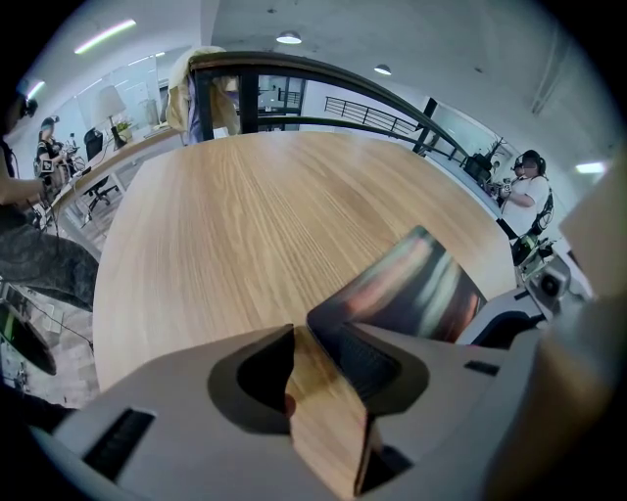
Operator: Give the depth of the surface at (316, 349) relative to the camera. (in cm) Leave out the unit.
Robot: 10
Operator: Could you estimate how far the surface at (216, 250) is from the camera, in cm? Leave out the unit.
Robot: 13
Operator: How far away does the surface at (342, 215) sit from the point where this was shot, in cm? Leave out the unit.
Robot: 19
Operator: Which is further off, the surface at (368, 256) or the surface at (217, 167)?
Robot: surface at (217, 167)
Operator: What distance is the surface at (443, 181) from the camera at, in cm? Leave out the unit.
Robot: 45
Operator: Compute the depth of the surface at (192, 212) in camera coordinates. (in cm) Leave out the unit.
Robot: 15
